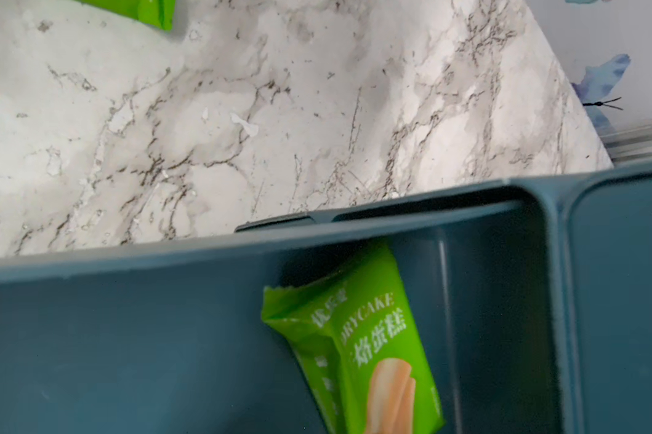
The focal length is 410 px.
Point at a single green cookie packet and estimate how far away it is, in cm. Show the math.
Position in the image: (369, 382)
Edge pixels: (316, 404), (427, 362)
Span in the image = sqrt((427 - 316)^2 + (404 - 362)^2) = 119 px
Physical span ≈ 3.8 cm
Distance from the camera = focal length * physical span / span in the image = 410 * 3.8 / 119 = 13.1 cm
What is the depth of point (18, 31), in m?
0.15
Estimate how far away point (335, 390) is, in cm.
12.1
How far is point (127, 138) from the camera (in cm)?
18.0
